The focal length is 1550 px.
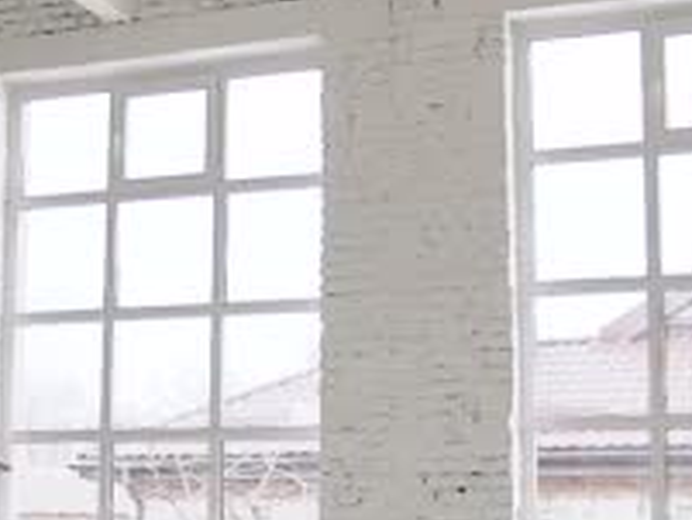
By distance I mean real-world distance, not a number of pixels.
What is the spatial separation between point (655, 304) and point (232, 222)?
95.3 inches

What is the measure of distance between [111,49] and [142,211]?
3.15 ft

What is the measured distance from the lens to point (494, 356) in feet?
26.1

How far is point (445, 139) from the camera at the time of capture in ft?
27.0

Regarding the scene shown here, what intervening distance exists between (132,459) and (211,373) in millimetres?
694

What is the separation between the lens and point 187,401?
880cm

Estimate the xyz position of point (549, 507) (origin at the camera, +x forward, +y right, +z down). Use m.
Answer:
(8.01, 1.04, 1.28)

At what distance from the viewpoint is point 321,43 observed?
868 centimetres

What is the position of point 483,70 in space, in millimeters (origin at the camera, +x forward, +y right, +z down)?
(8274, 709, -985)

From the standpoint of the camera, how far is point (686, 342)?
8.02m

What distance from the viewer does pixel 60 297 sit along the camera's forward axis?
911 cm

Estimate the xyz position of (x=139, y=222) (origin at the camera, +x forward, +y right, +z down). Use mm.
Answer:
(9086, -1221, -224)

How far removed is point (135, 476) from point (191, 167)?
1.83 m

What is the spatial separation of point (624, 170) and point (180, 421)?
281cm

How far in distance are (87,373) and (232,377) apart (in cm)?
91

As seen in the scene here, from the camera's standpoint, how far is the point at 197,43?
8.88 meters

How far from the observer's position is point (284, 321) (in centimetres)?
867

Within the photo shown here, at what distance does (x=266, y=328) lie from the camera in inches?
342
